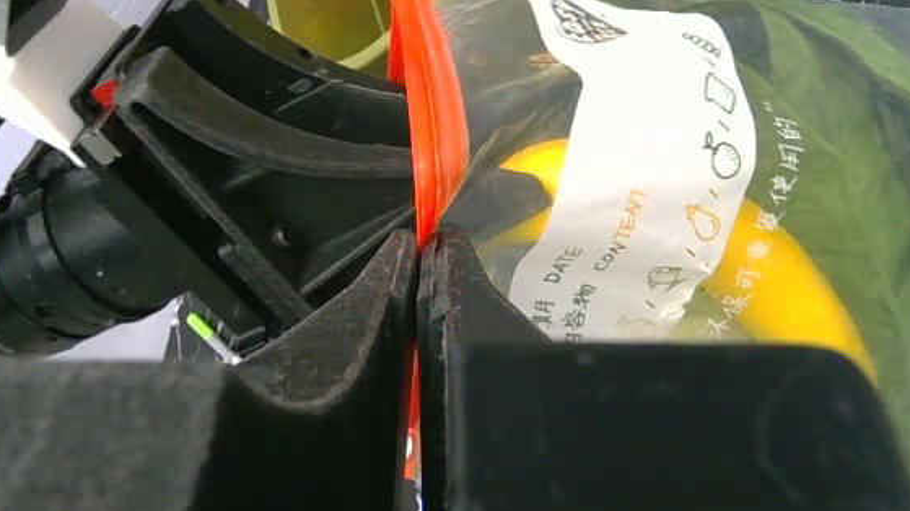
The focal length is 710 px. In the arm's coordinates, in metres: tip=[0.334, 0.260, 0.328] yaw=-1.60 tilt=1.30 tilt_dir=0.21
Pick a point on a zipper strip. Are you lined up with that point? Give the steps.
Zipper strip: pixel (427, 106)
Going straight down, the gripper lands at: (808, 337)
Offset right in the picture ≈ 0.004 m
Offset up in the picture ≈ 0.029 m
Picture right, in the arm's axes = (cos(yaw), sin(yaw)) = (cos(-1.60), sin(-1.60)) = (-0.029, -1.000)
Picture up, in the arm's axes = (-sin(yaw), cos(yaw)) = (1.000, -0.029)
Move = offset right × picture right + offset up × picture up = 0.004 × (-0.029, -1.000) + 0.029 × (1.000, -0.029) = (0.029, -0.005) m
Goal = tip + move = (0.334, 0.260) + (0.029, -0.005) = (0.363, 0.255) m
Length of the move = √(0.029² + (-0.005)²) = 0.029 m
Lined up (within 0.02 m)? 0.029 ≥ 0.02, so no
